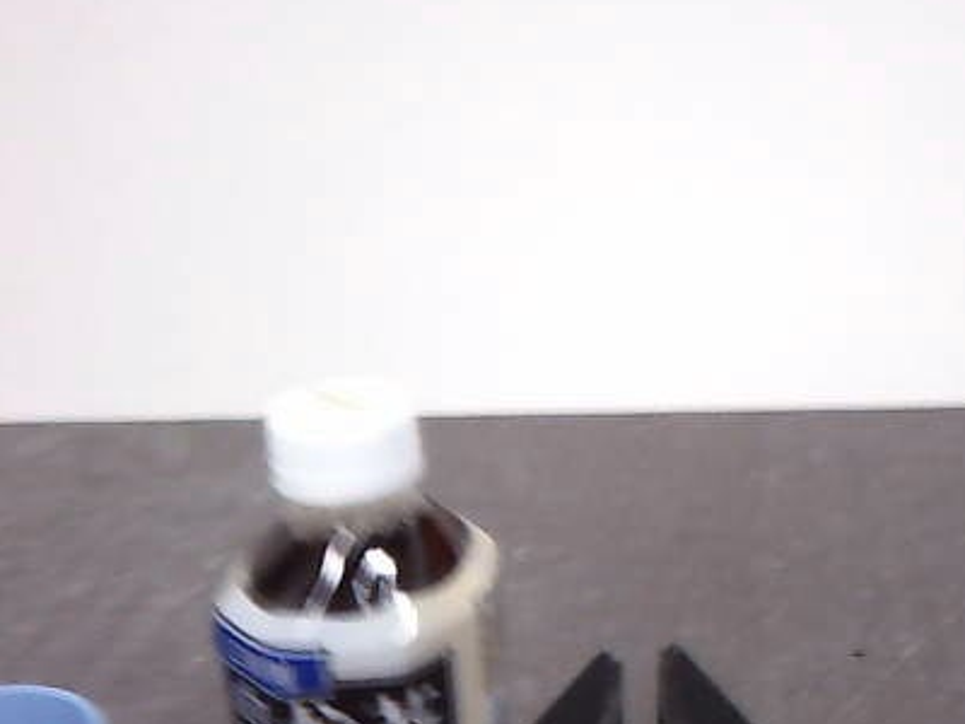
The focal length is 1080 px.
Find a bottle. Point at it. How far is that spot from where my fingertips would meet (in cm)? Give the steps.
Where the fingertips would meet: pixel (643, 687), depth ~ 12.3 cm
Bottle: pixel (351, 623), depth ~ 21.6 cm
Ahead = object depth - fingertip depth = 21.6 - 12.3 = 9.3 cm
Right of the fingertips ~ -5.7 cm
Down from the fingertips ~ 1.0 cm
Distance = sqrt(ahead**2 + right**2 + down**2) = sqrt(9.3**2 + (-5.7)**2 + 1.0**2) = 11.0 cm
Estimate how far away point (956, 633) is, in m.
0.50
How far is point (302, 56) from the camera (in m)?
0.67
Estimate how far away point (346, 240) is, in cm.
71.1
